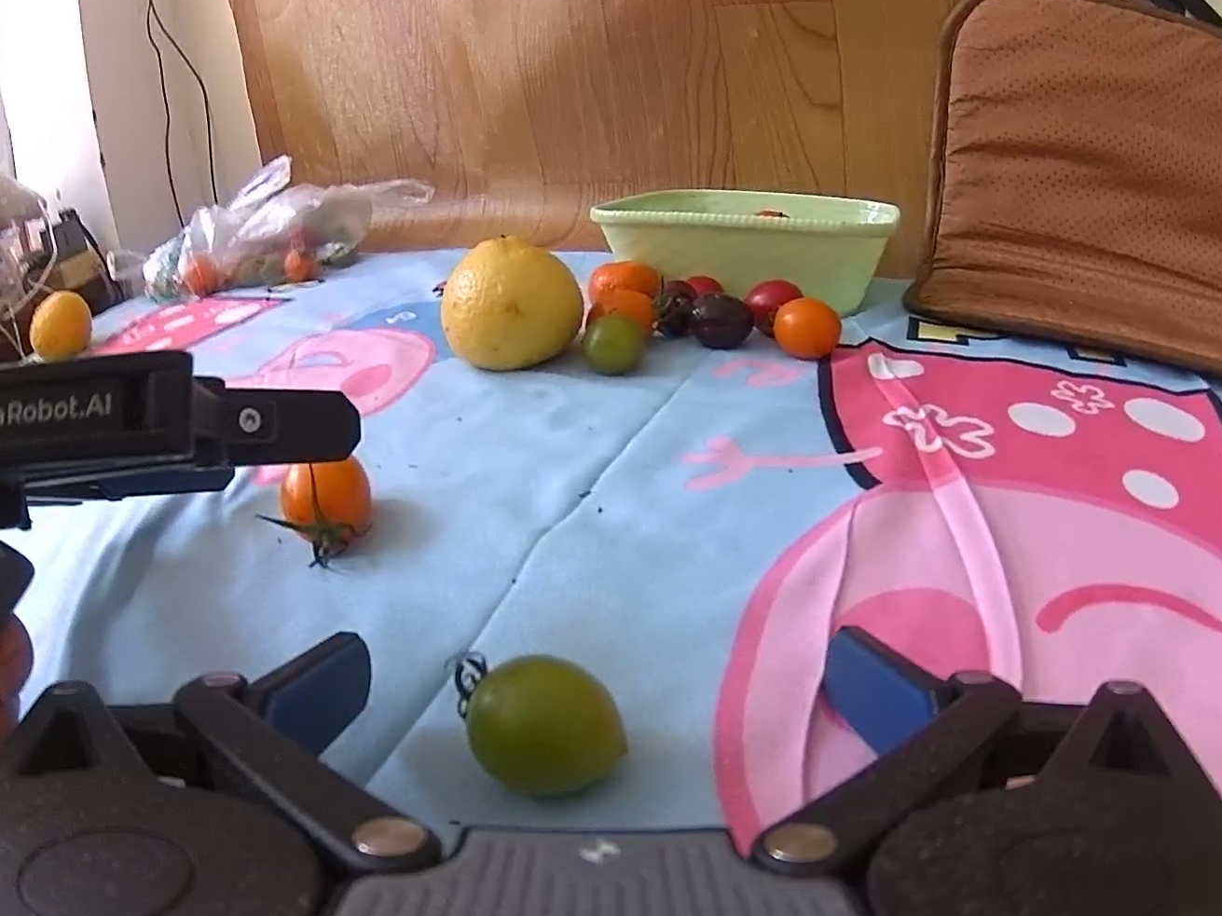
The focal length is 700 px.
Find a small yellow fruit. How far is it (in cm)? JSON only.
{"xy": [60, 325], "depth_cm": 45.8}
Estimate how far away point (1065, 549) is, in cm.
16.4
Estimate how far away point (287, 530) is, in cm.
21.7
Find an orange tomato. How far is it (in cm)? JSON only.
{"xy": [325, 495], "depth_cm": 19.9}
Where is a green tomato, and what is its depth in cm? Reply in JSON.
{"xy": [544, 737], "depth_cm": 11.6}
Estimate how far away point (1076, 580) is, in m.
0.154
